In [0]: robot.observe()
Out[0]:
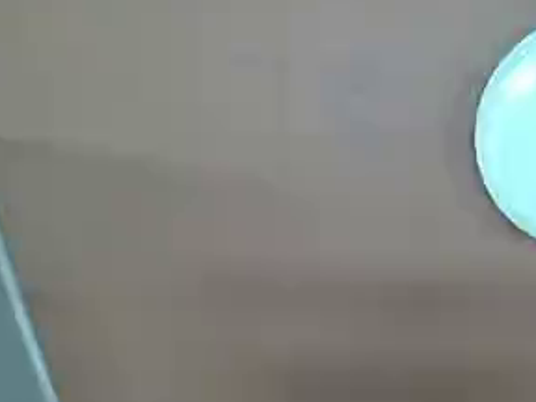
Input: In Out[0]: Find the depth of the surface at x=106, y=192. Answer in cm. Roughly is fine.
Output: 63
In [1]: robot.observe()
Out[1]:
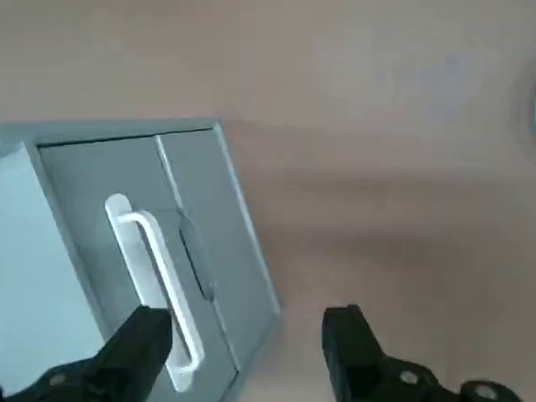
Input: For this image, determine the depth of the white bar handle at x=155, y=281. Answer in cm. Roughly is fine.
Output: 35
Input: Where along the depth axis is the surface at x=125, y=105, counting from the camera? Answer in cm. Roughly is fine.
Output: 61
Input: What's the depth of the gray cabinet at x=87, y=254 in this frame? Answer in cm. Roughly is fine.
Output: 29
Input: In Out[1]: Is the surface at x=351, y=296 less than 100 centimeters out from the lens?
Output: yes
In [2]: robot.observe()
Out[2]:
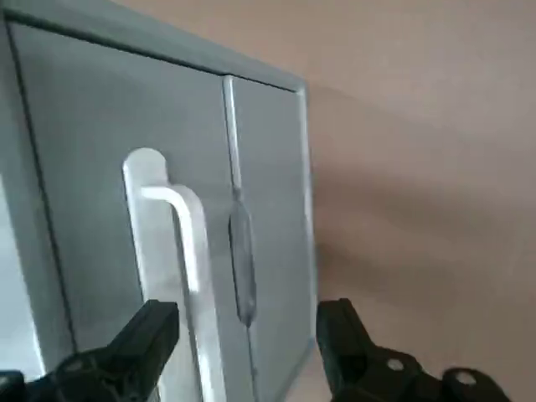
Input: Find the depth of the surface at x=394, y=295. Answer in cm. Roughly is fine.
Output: 39
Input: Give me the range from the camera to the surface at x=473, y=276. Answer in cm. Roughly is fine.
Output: 35
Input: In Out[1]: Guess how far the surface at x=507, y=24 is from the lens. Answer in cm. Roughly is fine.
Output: 42
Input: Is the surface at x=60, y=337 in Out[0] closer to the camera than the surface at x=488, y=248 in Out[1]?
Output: no
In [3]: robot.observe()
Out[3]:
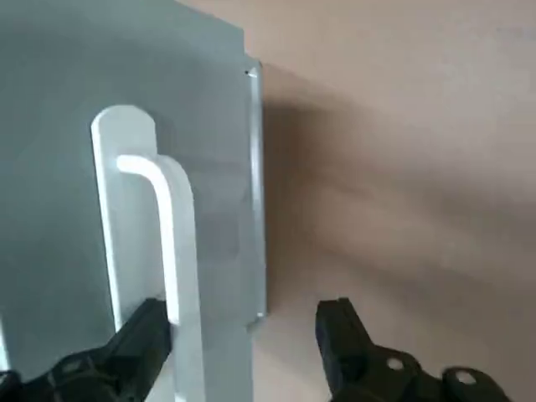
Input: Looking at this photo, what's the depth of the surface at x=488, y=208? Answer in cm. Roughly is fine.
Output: 28
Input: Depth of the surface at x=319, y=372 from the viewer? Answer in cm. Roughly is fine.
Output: 42
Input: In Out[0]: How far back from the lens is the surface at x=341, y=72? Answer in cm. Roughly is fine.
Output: 59
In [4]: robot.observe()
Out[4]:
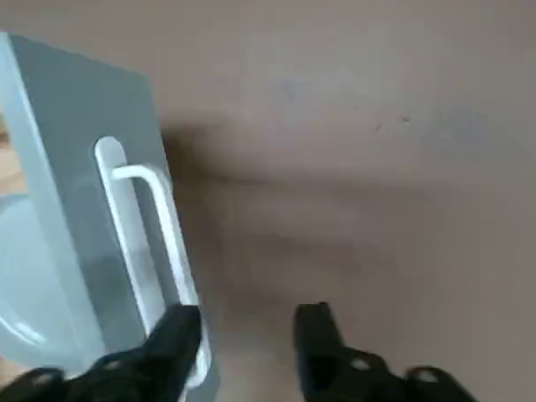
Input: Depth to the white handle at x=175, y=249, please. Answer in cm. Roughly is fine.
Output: 23
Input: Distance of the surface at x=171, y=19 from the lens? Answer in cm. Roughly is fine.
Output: 44
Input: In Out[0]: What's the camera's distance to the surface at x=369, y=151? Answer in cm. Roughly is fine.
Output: 59
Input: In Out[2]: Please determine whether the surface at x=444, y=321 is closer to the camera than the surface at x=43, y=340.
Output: no
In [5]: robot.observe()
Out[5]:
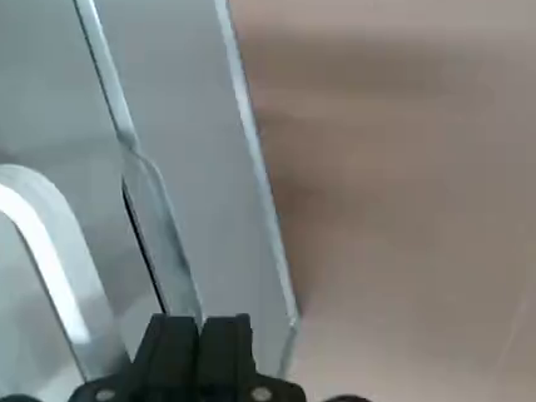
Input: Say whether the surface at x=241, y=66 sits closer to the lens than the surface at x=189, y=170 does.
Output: no
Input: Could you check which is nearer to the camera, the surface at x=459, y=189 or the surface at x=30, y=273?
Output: surface at x=30, y=273
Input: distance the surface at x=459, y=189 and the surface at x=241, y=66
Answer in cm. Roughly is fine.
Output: 18
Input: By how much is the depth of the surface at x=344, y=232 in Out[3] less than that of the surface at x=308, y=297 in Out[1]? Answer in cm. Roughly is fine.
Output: 21
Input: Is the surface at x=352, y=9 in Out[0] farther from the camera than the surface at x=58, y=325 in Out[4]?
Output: yes
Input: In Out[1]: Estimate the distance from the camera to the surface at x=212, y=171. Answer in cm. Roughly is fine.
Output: 51
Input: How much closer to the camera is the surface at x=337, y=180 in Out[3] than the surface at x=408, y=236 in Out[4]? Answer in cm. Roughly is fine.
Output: 10
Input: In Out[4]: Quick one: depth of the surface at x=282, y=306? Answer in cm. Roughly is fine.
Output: 50
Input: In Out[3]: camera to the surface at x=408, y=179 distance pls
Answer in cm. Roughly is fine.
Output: 32
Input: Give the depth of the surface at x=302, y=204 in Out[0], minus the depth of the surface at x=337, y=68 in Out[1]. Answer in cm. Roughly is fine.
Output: 11
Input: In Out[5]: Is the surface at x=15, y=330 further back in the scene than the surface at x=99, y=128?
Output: no
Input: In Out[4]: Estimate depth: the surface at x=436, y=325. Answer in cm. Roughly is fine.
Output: 48
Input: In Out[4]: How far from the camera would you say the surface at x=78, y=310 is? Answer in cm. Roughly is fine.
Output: 19
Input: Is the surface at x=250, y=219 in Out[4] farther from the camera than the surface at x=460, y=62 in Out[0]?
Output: no
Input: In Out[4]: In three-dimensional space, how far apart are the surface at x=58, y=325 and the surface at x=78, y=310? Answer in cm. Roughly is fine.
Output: 20
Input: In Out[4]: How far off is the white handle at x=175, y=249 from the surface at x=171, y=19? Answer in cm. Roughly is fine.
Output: 35
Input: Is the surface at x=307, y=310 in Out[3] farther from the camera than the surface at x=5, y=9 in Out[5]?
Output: yes
